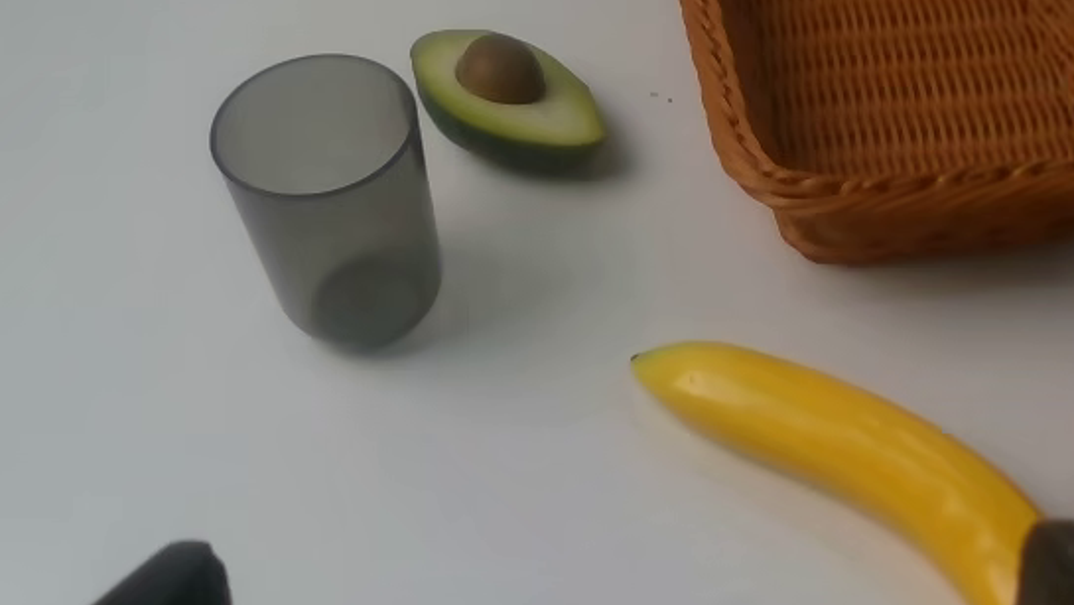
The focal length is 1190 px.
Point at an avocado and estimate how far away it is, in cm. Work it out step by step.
Location: (509, 101)
Edges: (412, 53), (597, 146)
Size in the image = √((597 − 412)² + (146 − 53)²) = 207 px
Actual size ≈ 8.8 cm
Depth = focal length × actual size ÷ size in the image = 1190 × 8.8 ÷ 207 = 50.6 cm
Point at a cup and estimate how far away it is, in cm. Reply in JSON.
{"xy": [326, 196], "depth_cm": 38.1}
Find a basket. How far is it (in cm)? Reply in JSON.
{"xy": [958, 196], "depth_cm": 41.2}
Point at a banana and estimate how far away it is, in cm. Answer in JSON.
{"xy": [842, 442], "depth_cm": 39.4}
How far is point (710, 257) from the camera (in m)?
0.48
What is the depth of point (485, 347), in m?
0.46
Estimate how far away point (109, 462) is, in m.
0.43
